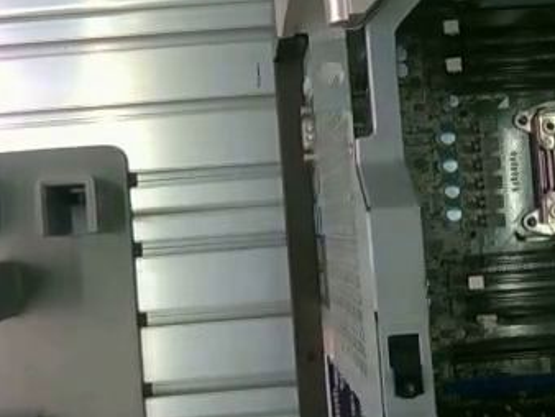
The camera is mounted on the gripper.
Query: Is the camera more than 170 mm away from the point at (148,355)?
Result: yes
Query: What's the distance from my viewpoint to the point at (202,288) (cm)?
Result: 36.8 cm
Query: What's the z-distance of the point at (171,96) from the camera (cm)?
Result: 37.0 cm
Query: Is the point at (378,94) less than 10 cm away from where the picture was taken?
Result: no
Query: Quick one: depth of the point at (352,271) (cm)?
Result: 24.4 cm
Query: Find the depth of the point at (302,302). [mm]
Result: 353 mm
